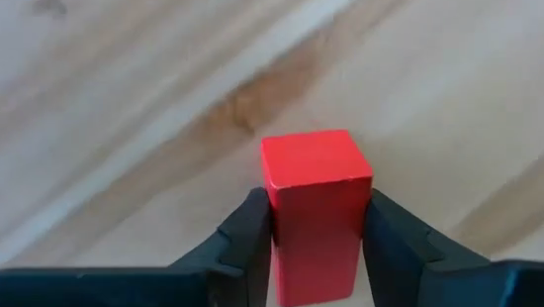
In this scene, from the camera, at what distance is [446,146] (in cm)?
12.1

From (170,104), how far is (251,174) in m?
0.036

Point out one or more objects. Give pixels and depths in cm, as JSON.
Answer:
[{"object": "red block", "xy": [315, 168], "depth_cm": 9.2}]

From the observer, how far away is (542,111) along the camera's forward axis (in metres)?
0.123

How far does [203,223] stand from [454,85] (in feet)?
0.345

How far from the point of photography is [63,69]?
3.89 inches

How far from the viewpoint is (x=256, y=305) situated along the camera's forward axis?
8.1 cm

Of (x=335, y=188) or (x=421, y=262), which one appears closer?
(x=421, y=262)

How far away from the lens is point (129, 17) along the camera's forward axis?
9.8 cm

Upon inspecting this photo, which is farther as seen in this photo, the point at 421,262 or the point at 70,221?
the point at 70,221

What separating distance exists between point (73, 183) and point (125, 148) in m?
0.020

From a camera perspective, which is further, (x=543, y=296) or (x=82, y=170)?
(x=82, y=170)

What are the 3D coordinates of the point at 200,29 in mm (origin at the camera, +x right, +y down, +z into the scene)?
(-22, -39, 101)

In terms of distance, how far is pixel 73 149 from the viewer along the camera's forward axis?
0.340 feet

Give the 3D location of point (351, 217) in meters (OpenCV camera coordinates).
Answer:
(0.024, 0.019, 0.094)

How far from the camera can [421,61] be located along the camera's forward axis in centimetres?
11.3

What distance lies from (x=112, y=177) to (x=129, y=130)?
0.017m

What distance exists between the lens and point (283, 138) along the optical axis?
0.349ft
